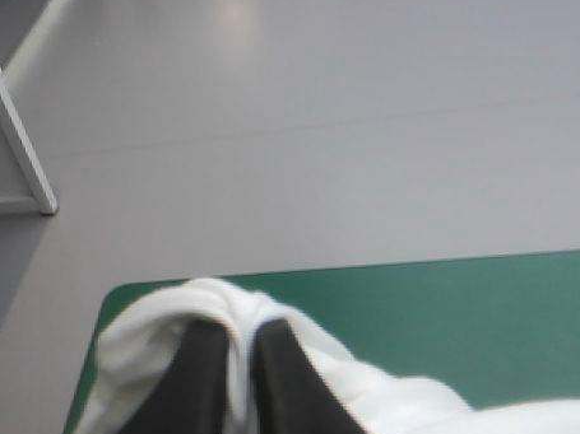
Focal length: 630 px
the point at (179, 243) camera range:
165 centimetres
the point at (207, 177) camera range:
183 centimetres
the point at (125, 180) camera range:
191 centimetres
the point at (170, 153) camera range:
196 centimetres
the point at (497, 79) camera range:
197 centimetres
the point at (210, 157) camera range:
191 centimetres
